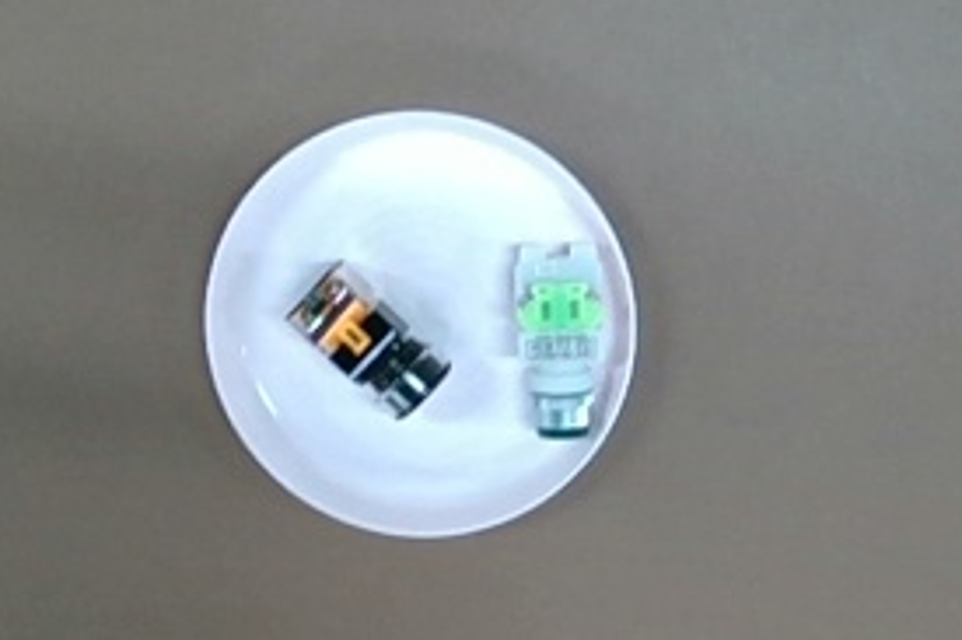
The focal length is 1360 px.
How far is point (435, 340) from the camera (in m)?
0.60
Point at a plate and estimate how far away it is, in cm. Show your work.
Position in the image: (428, 201)
Edges: (208, 325), (634, 325)
Size in pixels = 634 − 208 = 426 px
Real size ≈ 18.4 cm
Depth = focal length × real size ÷ size in pixels = 1360 × 18.4 ÷ 426 = 58.7 cm
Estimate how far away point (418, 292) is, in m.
0.59
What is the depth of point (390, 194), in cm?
57.9
